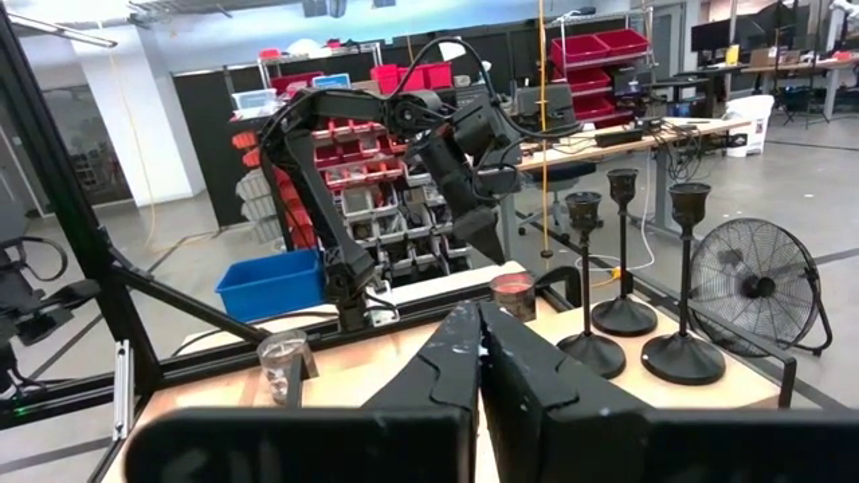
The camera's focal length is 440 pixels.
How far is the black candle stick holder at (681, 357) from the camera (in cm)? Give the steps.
Real span: about 17.3 cm
Edges: (683, 184), (683, 384)
Apparent span = 384 - 184 = 200 px
Depth = focal length * real span / apparent span = 440 * 17.3 / 200 = 38.1 cm
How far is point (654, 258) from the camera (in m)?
2.778
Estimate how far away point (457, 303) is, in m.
0.860
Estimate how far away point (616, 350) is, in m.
0.423
